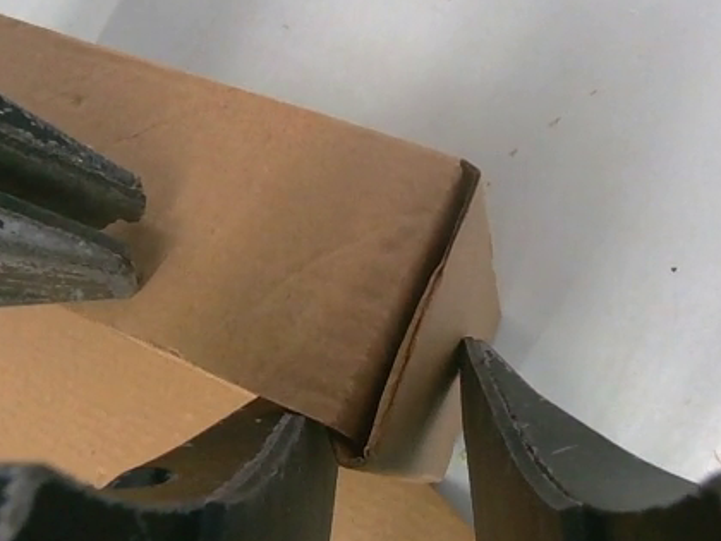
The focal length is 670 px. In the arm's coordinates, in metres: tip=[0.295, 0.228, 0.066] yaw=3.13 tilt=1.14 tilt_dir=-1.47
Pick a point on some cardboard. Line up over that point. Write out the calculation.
Cardboard: pixel (313, 248)
Spot straight below the gripper: (403, 341)
Offset right in the image ≈ -0.006 m
Offset up in the image ≈ 0.011 m
Image right, in the arm's axes = (cos(yaw), sin(yaw)) = (cos(3.13), sin(3.13)) = (-1.000, 0.012)
Image up, in the arm's axes = (-sin(yaw), cos(yaw)) = (-0.012, -1.000)
Move = offset right × image right + offset up × image up = -0.006 × (-1.000, 0.012) + 0.011 × (-0.012, -1.000) = (0.006, -0.011) m
Target = tip + move = (0.295, 0.228) + (0.006, -0.011) = (0.301, 0.217) m
Length of the move = √(0.006² + (-0.011)²) = 0.013 m
Lined up before moving (within 0.02 m)? 0.013 < 0.02, so yes
